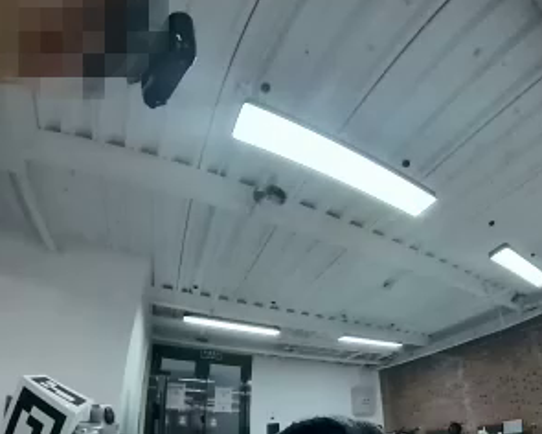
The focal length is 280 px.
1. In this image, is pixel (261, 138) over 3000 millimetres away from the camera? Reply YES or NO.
NO
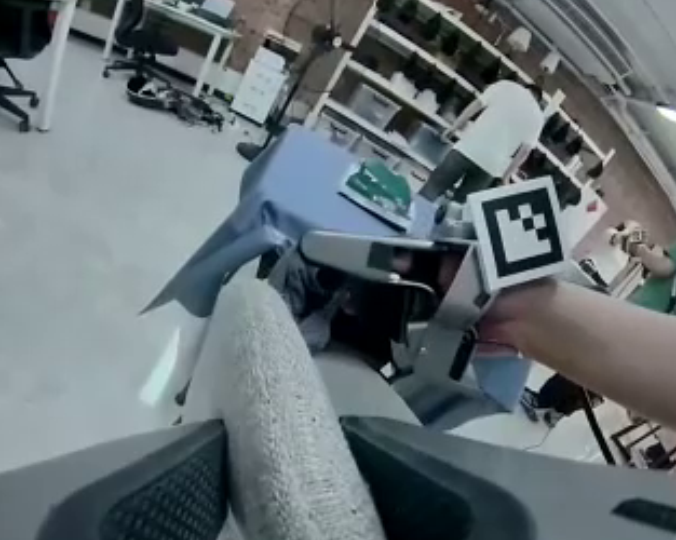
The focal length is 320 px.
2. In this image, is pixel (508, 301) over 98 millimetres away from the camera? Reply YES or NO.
YES
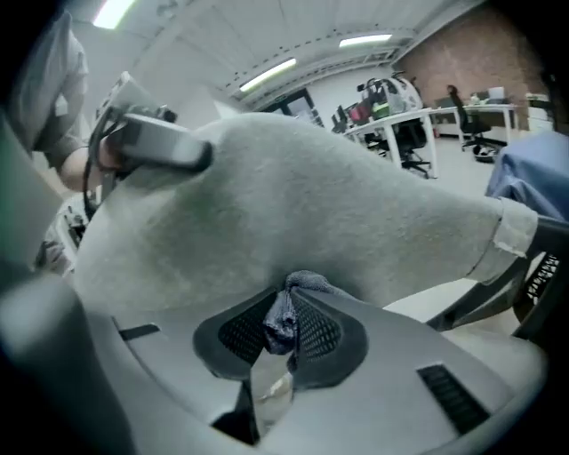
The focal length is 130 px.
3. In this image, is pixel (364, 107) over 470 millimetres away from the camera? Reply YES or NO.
YES
